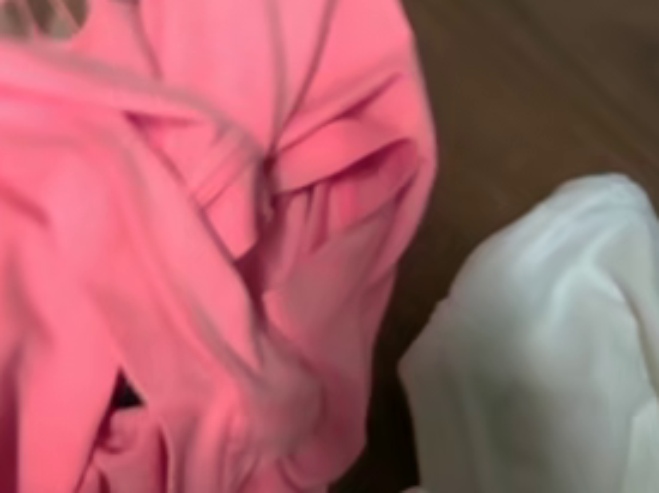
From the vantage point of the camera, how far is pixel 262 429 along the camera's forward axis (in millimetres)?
158

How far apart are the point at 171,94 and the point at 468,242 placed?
0.376ft

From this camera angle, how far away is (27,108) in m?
0.177

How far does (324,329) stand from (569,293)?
0.073 metres

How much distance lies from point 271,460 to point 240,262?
4.8 centimetres

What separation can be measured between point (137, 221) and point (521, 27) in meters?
0.209

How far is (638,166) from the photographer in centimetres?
29.8

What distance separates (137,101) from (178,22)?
0.053 meters

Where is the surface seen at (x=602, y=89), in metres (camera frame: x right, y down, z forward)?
(0.104, -0.060, 0.315)

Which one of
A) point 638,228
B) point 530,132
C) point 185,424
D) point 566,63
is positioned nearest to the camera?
point 185,424

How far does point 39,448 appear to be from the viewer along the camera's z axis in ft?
0.513

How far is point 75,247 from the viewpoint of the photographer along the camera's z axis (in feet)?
0.534

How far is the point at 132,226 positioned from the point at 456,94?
0.523ft

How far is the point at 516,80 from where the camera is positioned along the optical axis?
30.4 centimetres

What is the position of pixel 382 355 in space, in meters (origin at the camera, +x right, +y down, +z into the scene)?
(0.015, 0.032, 0.224)

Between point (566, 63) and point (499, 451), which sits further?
point (566, 63)

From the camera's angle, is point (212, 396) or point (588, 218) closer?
point (212, 396)

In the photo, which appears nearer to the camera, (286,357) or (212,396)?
(212,396)

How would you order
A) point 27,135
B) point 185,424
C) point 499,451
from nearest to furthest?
point 185,424
point 27,135
point 499,451

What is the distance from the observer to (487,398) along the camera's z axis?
213mm

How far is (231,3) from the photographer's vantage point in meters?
0.227

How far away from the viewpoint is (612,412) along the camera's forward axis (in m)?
0.215

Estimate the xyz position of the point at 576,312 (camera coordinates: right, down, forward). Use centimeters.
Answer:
(6.9, 1.9, 22.4)
